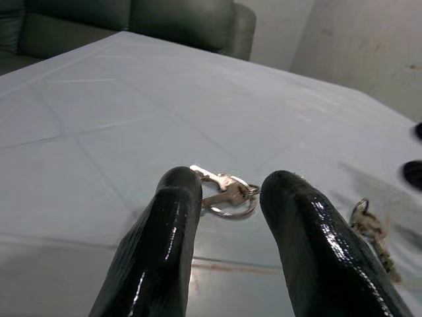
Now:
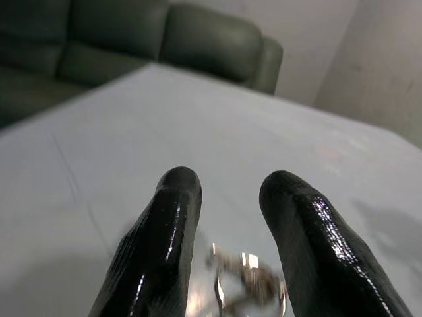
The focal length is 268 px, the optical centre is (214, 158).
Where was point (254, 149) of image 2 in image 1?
[230, 101]
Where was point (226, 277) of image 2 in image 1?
[208, 189]
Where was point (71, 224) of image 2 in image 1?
[62, 154]
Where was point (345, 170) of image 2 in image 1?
[315, 118]
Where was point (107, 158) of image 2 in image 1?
[88, 106]
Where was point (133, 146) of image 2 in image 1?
[112, 97]
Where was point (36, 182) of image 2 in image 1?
[22, 123]
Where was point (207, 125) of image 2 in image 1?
[183, 82]
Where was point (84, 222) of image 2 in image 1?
[74, 153]
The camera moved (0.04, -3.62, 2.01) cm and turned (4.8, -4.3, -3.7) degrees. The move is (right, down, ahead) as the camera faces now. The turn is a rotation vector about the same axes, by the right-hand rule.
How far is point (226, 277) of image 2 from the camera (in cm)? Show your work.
In image 1: (208, 189)
Lens distortion: small
With the camera's turn undone = (208, 189) rotated by (-4.8, 4.3, 3.7) degrees = (225, 212)
Shift in y = 212 − 277 = -65 px
Pixels from centre = 212 − 158 = 54 px
Depth = (focal length × move down − pixels from centre × move ahead) ÷ shift = (268 × (-3.62) − 54 × 2.01) ÷ (-65) = (-970.16 − 108.54) ÷ (-65) = -1078.7 ÷ (-65) = 16.6 cm
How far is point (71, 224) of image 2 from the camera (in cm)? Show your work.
In image 1: (62, 154)
Lens distortion: small
With the camera's turn undone = (62, 154) rotated by (-4.8, 4.3, 3.7) degrees = (87, 167)
Shift in y = 167 − 224 = -57 px
Pixels from centre = 167 − 158 = 9 px
Depth = (focal length × move down − pixels from centre × move ahead) ÷ shift = (268 × (-3.62) − 9 × 2.01) ÷ (-57) = (-970.16 − 18.09) ÷ (-57) = -988.25 ÷ (-57) = 17.3 cm
